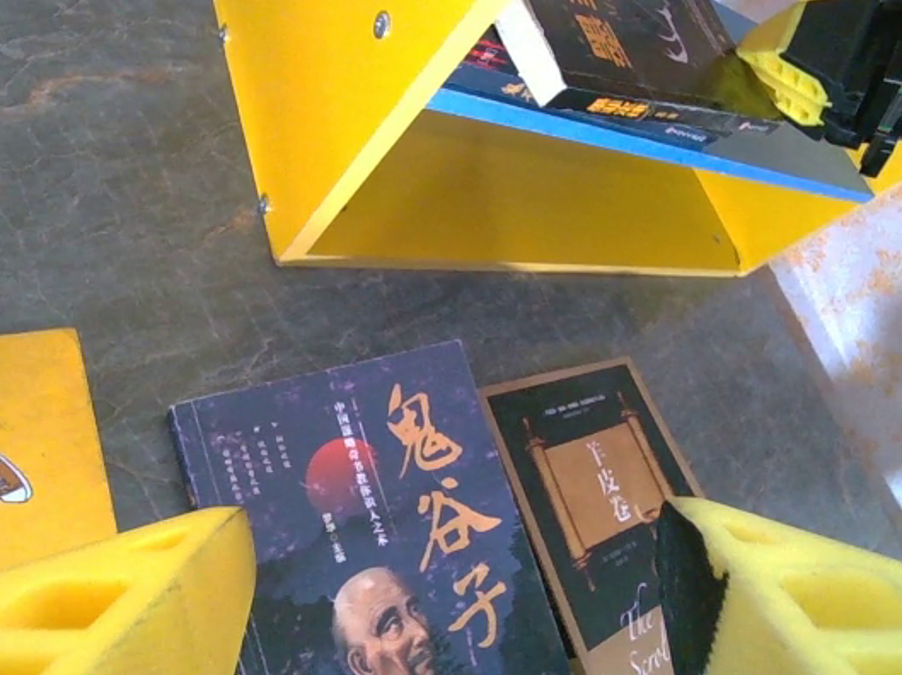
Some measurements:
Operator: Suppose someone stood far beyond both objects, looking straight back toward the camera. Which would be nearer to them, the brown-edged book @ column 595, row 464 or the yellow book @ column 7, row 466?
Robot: the brown-edged book
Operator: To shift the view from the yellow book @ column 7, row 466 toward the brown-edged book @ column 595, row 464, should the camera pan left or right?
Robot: right
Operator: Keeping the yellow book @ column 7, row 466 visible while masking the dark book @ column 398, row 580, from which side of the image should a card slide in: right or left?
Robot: right
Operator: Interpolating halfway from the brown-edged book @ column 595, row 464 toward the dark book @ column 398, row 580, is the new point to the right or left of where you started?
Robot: left
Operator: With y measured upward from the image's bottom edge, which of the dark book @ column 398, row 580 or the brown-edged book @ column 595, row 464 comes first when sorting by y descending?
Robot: the brown-edged book
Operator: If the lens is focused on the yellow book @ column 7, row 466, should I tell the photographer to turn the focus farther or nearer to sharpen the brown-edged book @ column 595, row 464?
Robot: farther
